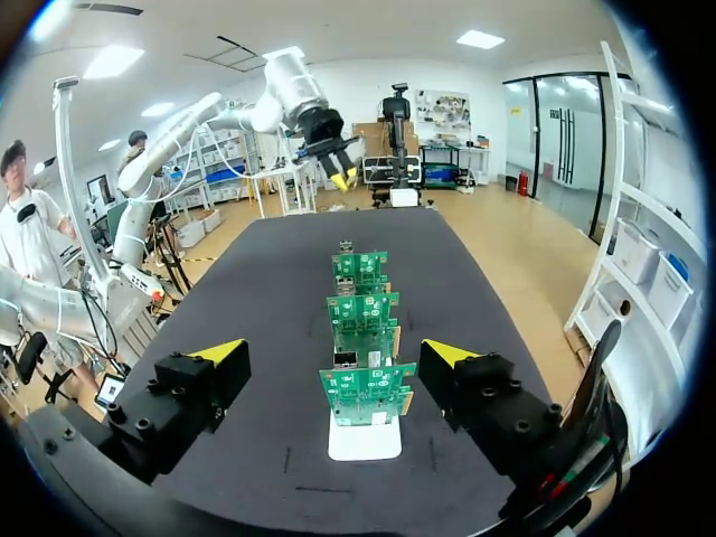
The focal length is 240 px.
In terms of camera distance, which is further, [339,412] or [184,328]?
[184,328]

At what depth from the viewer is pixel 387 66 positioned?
9.828 ft

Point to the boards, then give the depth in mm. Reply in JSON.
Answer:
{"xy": [365, 386], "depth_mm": 151}

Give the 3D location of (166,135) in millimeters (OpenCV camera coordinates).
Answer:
(-535, -379, 486)

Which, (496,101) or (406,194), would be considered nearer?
(406,194)

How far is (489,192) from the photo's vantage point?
3.311 m

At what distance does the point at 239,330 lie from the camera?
0.379m

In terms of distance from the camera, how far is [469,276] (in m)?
0.436

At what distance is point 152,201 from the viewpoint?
63.3 centimetres

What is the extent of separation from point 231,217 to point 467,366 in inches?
158.20

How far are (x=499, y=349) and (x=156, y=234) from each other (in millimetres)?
1715

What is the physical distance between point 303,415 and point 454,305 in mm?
298

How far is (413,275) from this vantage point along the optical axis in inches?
18.42

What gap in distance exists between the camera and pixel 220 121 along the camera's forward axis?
511 millimetres

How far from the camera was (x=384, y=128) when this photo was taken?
324.2 centimetres

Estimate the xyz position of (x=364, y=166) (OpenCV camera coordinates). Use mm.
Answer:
(303, -1405, 3280)

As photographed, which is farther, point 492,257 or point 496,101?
point 496,101

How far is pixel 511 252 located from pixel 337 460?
2262 mm
